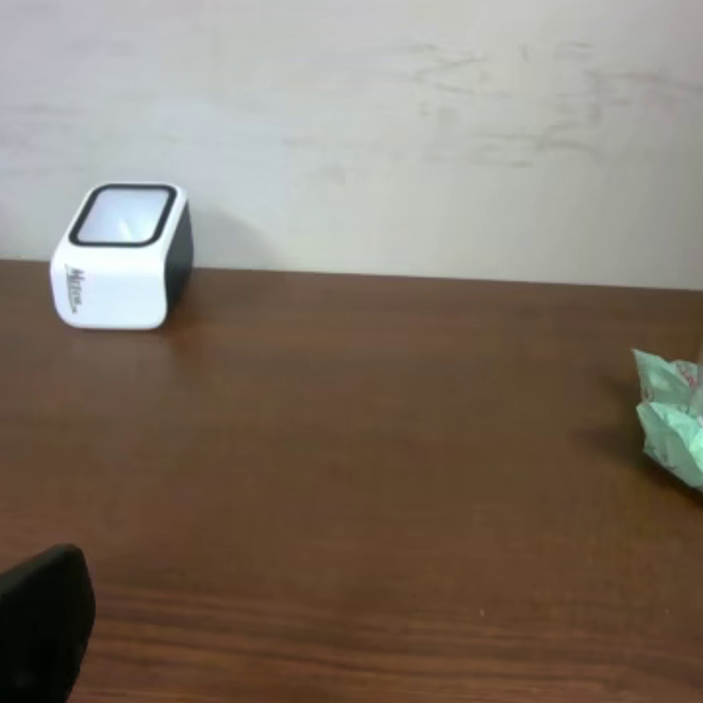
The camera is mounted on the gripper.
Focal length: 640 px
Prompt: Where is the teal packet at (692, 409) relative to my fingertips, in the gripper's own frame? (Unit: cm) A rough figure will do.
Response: 16 right, 11 down, 24 forward

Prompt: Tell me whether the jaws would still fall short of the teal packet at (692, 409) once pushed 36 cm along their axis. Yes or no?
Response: No.

